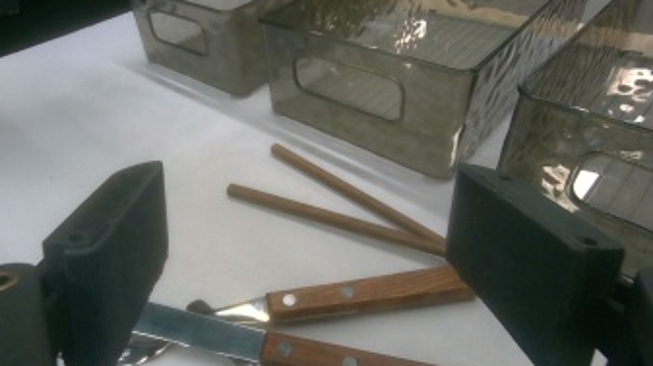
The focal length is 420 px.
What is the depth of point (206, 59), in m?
0.37
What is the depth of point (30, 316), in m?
0.06
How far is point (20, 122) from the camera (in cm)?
36.6
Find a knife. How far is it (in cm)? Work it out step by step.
Location: (427, 287)
Edge pixels: (341, 282), (346, 313)
Apparent size = √((346 − 341)² + (313 − 282)²) = 31 px
Real size ≈ 1.4 cm
Depth = focal length × real size / apparent size = 420 × 1.4 / 31 = 19.0 cm
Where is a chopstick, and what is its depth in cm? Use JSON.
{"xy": [322, 215], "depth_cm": 24.0}
